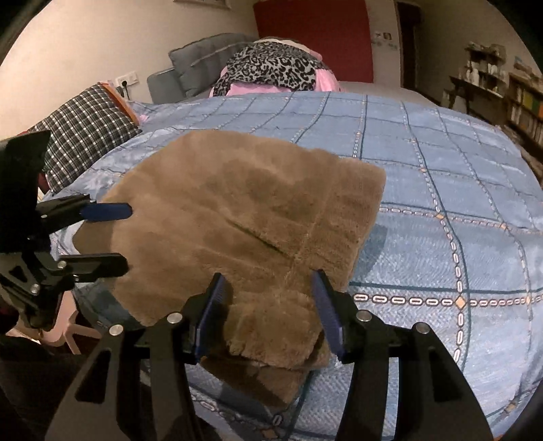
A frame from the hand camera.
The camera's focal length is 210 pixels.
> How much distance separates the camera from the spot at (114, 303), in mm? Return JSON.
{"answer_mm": 170}
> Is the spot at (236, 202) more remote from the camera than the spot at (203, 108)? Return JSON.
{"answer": false}
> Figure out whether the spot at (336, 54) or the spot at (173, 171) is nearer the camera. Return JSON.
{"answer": "spot at (173, 171)"}
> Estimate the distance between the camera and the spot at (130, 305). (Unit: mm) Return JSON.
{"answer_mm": 112}
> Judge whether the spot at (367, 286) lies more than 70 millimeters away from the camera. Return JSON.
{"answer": true}
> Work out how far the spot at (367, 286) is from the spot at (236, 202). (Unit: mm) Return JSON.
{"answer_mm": 126}
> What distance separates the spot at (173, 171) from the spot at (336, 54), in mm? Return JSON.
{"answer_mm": 3458}
